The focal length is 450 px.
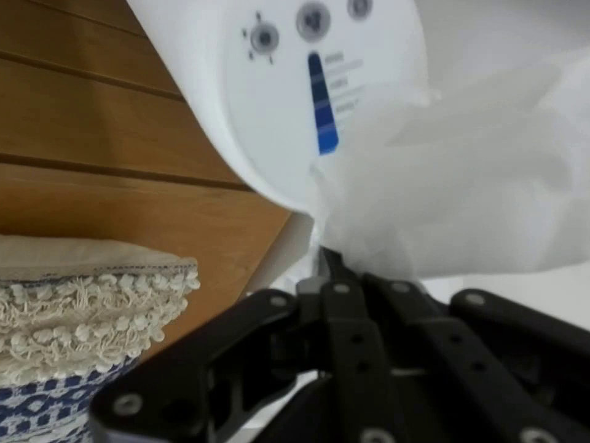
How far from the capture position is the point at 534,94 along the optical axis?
17.5 centimetres

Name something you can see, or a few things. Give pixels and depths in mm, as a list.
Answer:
- towel (484, 167): 171 mm

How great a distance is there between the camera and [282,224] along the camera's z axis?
0.64m

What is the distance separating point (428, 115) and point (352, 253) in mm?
62

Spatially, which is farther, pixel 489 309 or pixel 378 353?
pixel 489 309

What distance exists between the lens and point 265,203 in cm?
59.7

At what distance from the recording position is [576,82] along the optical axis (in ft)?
0.58

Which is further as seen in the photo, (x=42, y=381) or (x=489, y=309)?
(x=42, y=381)

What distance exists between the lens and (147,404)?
8.3cm

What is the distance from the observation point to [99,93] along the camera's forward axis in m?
0.61

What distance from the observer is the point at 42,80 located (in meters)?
0.56

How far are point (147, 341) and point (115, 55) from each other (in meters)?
0.50

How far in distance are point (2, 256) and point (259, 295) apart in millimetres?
360

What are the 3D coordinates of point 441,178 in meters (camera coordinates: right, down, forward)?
(0.053, -0.016, 0.169)

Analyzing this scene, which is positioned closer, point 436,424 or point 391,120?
point 436,424

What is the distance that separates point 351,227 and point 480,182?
0.05 metres

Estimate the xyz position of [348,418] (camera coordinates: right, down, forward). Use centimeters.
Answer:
(0.8, 3.2, 7.3)

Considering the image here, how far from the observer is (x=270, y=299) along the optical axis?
0.389 ft
